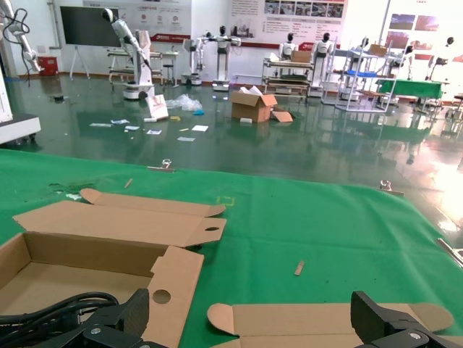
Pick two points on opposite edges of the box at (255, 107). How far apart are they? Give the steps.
True span ≈ 55.8 cm
Endpoints: (232, 105), (270, 109)
Apparent span = sqrt((270 - 232)^2 + (109 - 105)^2) = 38 px
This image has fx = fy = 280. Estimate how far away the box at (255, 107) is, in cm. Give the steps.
Distance = focal length * true span / apparent span = 280 * 55.8 / 38 = 411.2 cm
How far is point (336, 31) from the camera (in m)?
5.259
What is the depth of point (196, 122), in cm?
390.4
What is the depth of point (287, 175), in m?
2.622
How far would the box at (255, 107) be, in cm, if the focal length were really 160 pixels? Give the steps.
Distance = focal length * true span / apparent span = 160 * 55.8 / 38 = 234.9 cm
